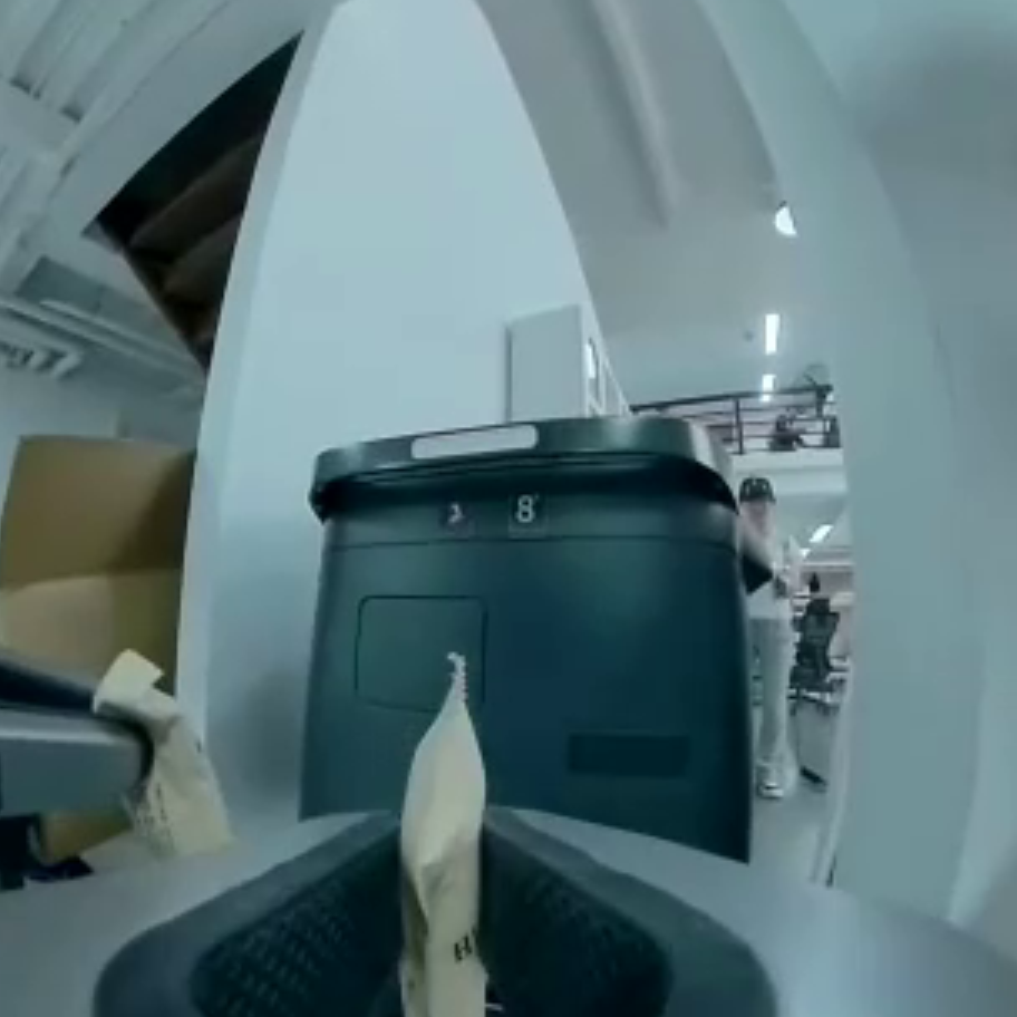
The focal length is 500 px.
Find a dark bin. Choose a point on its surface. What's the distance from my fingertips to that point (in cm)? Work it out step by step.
Where the fingertips would meet: at (420, 798), depth ≈ 10.7 cm
Dark bin: at (563, 553), depth ≈ 51.0 cm
Forward = object depth − fingertip depth = 51.0 − 10.7 = 40.3 cm
Right of the fingertips ≈ 12.2 cm
Down from the fingertips ≈ -6.1 cm
Total distance = √(forward² + right² + down²) = √(40.3² + 12.2² + (-6.1)²) = 42.5 cm
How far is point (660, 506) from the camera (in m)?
0.488
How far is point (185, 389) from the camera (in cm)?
336.5
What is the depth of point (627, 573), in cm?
49.0
